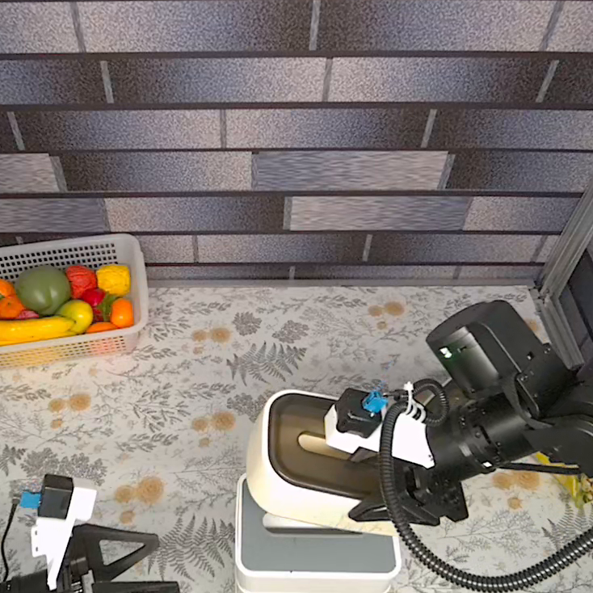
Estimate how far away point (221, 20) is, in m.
0.875
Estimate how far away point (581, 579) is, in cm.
85.6
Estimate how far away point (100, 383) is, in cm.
107.8
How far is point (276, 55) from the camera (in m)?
0.916
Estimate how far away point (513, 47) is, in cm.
91.2
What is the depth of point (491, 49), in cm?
91.3
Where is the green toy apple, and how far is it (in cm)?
(80, 311), 107.3 cm
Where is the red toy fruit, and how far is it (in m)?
(82, 279), 1.145 m
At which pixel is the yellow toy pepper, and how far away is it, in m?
(114, 279), 1.168 m
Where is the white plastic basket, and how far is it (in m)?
(43, 301), 1.091 m
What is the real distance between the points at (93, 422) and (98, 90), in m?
0.559
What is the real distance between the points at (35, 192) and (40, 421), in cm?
42.5
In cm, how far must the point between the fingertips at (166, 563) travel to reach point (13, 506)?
15.7
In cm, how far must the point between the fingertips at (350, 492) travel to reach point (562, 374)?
22.7
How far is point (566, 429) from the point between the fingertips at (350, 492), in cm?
23.4
